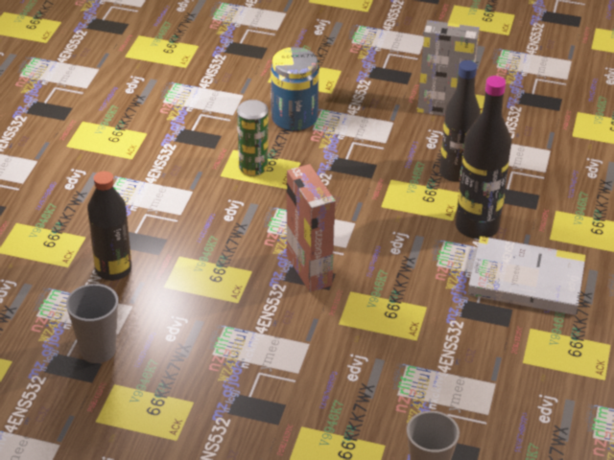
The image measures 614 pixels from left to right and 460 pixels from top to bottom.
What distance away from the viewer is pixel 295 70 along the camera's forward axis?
2.458 meters

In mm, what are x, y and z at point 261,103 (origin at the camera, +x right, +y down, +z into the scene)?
(-79, -218, 2381)

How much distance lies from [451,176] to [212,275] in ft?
1.566

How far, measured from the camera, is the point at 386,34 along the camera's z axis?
9.125ft

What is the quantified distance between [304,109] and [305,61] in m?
0.089

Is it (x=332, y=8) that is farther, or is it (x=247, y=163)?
(x=332, y=8)

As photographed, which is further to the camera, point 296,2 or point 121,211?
point 296,2

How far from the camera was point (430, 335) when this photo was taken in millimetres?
2164

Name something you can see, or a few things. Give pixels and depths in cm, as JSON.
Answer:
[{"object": "cup", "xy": [94, 321], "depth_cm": 203.4}, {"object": "jar", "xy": [295, 88], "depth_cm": 247.2}]

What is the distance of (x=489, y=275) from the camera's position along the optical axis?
2234mm

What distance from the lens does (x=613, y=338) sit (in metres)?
2.165

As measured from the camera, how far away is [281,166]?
2.467 meters

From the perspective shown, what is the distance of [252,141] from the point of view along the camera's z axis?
2.389 meters

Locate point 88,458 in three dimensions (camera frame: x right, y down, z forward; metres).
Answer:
(-0.312, 0.327, 1.976)

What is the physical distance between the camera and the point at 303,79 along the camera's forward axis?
246.6cm

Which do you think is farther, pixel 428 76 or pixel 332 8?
pixel 332 8

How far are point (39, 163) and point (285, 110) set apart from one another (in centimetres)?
45.1

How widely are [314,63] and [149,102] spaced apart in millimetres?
341
